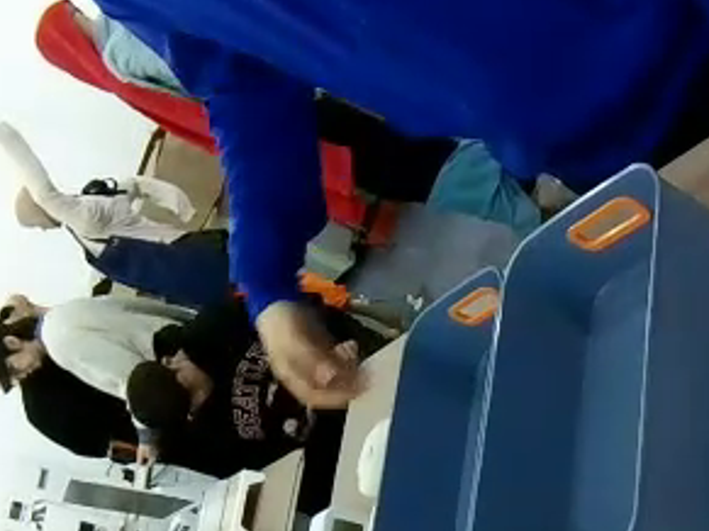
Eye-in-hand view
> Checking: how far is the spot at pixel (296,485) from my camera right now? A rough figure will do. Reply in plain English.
Approximately 209 cm.
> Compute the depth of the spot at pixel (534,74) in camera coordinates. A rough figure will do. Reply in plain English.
It's 71 cm away.
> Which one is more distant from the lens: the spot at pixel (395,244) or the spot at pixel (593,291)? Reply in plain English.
The spot at pixel (395,244) sits farther back.
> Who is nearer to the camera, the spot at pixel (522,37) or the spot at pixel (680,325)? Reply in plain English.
The spot at pixel (680,325) is closer.
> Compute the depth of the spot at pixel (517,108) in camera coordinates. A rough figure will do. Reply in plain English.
The depth is 74 cm.
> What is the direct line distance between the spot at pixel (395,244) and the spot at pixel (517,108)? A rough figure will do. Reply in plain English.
The distance is about 330 cm.
